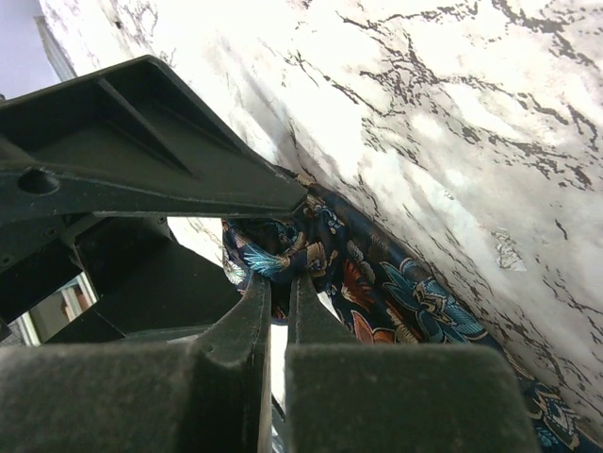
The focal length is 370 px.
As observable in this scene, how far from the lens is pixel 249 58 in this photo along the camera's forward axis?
0.154 m

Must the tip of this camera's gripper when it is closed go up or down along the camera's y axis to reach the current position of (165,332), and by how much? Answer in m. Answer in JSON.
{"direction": "down", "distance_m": 0.030}

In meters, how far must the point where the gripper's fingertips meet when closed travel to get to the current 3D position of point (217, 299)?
0.059

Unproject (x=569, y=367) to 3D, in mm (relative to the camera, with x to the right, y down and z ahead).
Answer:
(68, 36, 94)

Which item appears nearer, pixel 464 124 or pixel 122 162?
pixel 464 124

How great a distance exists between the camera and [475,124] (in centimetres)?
8.9

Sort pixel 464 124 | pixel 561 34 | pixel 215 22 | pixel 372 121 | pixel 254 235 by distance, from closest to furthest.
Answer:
pixel 561 34, pixel 464 124, pixel 372 121, pixel 254 235, pixel 215 22

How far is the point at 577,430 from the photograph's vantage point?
95 mm

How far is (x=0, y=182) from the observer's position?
3.76 inches

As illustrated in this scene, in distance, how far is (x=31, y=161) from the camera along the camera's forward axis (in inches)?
3.88

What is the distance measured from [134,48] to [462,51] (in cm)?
25.6

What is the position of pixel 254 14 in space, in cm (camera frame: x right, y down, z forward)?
(-1.9, -8.2, 14.0)

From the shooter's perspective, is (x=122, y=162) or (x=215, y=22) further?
(x=215, y=22)

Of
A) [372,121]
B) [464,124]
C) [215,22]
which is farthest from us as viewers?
[215,22]

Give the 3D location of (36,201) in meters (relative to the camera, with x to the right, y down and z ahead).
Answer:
(-0.076, -0.008, 0.104)

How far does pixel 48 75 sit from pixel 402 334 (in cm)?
77.2

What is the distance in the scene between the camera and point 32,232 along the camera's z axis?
13.9 centimetres

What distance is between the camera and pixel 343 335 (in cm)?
8.2

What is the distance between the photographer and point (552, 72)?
0.073m

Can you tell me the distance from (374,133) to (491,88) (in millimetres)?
39

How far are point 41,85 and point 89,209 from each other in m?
0.716

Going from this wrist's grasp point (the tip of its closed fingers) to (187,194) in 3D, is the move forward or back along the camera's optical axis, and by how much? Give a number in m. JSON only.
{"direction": "back", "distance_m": 0.033}

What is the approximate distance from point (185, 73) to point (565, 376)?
0.218 metres

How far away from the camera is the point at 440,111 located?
3.75 inches

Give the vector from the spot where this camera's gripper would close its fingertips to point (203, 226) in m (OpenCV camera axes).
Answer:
(-0.074, -0.021, 0.146)

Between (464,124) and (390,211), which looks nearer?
(464,124)
